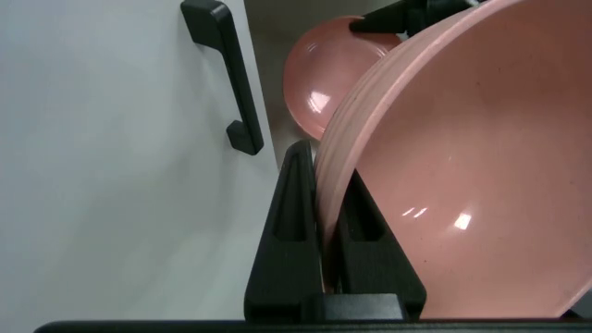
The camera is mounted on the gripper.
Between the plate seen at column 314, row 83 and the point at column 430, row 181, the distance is 29.5 cm.
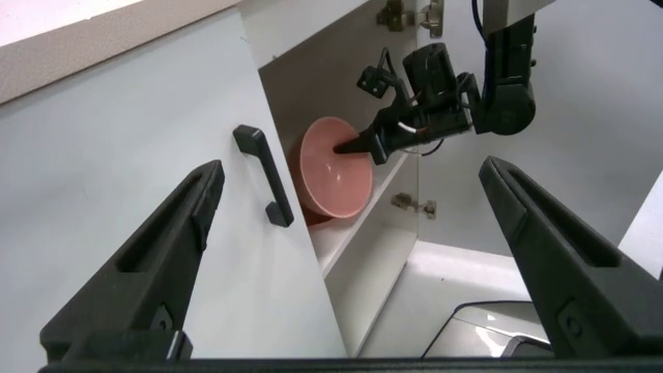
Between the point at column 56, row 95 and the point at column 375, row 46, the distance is 53.2 cm.
